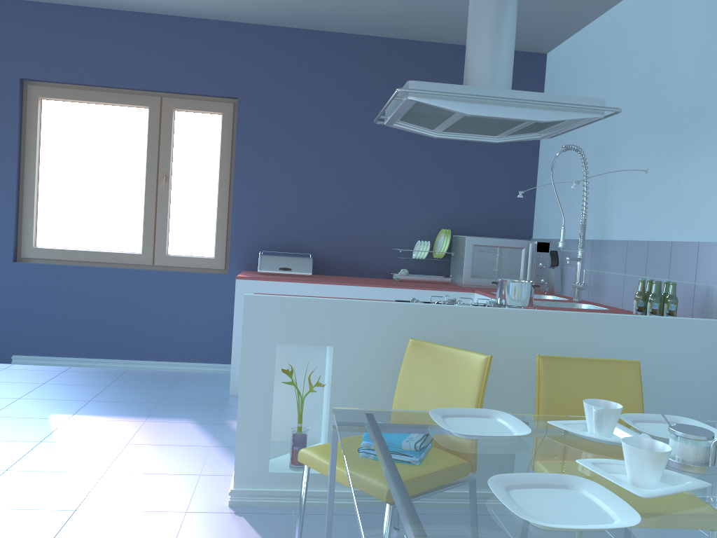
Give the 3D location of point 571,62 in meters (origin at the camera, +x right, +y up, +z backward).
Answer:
(1.44, 1.40, -4.21)

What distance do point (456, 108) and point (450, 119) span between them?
0.24 meters

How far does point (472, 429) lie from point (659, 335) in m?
1.38

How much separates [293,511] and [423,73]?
10.8ft

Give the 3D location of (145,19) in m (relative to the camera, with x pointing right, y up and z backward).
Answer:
(-1.48, 1.73, -4.31)

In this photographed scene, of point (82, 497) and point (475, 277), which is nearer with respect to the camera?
point (82, 497)

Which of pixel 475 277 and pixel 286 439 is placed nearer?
pixel 286 439

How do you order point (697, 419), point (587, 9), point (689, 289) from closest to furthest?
point (697, 419), point (689, 289), point (587, 9)

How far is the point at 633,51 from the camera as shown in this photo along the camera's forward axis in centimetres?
342

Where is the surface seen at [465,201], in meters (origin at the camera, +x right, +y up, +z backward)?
(0.80, 0.50, -4.63)

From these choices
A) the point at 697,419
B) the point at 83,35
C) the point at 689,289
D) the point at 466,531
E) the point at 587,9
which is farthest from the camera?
the point at 83,35

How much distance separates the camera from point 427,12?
397cm

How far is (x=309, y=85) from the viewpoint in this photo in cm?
446

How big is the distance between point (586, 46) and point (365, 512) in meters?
3.78

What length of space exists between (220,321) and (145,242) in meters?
0.78

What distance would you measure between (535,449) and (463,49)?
3769 millimetres

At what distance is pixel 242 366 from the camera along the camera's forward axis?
7.64 ft

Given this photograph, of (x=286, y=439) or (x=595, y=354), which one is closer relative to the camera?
(x=595, y=354)

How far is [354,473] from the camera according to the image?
3.89 feet

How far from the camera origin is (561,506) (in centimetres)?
108

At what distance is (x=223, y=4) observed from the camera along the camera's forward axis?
13.3 feet

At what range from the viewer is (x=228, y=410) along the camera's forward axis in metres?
3.58

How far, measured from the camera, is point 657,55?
3.18 m
